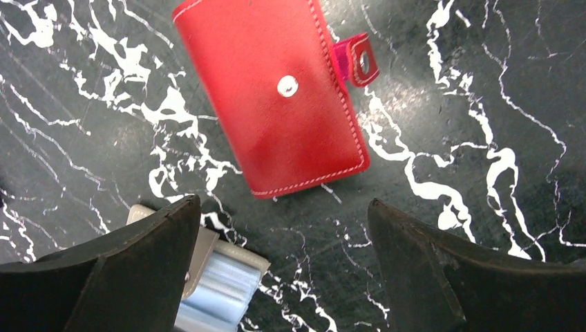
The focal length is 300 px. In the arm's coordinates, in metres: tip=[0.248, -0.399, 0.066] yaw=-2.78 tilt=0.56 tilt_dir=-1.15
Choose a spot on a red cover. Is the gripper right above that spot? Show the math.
Red cover: pixel (257, 41)
Where the gripper would land: (284, 193)
Gap right in the image ≈ -0.013 m
Gap up in the image ≈ 0.076 m
Image right, in the arm's axes = (cos(yaw), sin(yaw)) = (cos(-2.78), sin(-2.78)) = (-0.935, -0.354)
Image up, in the arm's axes = (-sin(yaw), cos(yaw)) = (0.354, -0.935)
Move = gap right × image right + gap up × image up = -0.013 × (-0.935, -0.354) + 0.076 × (0.354, -0.935) = (0.039, -0.066) m
Target = tip + move = (0.248, -0.399) + (0.039, -0.066) = (0.287, -0.465) m
Distance to move = √(0.039² + (-0.066)²) = 0.077 m
Lined up (within 0.02 m)? 0.077 ≥ 0.02, so no
